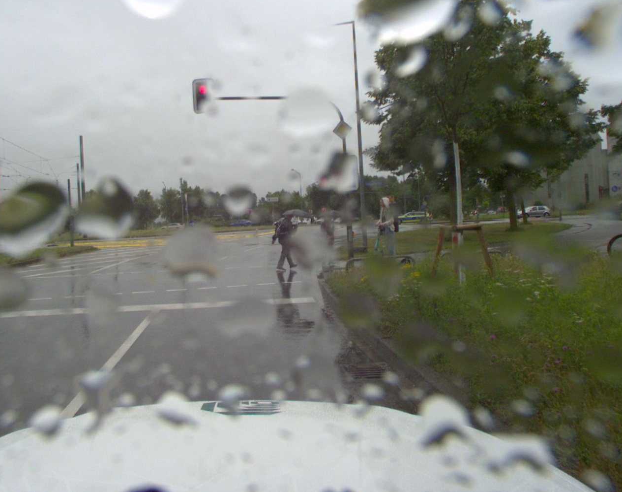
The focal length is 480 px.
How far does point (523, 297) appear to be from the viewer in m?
5.16

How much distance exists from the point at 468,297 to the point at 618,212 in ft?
168

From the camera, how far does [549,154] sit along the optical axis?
28270 mm

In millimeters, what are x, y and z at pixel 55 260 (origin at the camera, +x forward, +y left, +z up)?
(17548, 10174, -588)

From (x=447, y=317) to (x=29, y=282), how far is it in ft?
34.6

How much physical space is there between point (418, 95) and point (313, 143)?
7.70 meters

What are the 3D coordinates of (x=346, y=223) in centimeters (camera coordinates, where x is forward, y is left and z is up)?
(1389, -88, 66)

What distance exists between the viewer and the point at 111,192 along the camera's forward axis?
1426 inches

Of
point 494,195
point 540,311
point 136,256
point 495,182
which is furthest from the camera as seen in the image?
point 494,195

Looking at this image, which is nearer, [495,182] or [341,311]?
[341,311]

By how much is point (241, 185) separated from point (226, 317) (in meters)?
44.0

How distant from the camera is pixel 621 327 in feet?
14.0

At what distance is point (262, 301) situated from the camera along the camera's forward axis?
8860mm

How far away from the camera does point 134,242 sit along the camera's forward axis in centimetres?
3016

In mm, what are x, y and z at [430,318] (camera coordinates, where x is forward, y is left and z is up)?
(5348, -1195, -744)

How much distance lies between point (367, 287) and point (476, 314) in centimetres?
208

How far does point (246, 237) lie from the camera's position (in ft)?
118

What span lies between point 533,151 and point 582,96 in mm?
5194

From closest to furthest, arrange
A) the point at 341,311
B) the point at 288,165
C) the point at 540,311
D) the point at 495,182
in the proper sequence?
the point at 540,311
the point at 341,311
the point at 495,182
the point at 288,165

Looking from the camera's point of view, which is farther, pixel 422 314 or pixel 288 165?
pixel 288 165

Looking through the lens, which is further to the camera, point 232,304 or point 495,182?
point 495,182

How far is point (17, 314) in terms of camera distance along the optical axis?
7387 millimetres

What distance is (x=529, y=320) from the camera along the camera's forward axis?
14.0ft
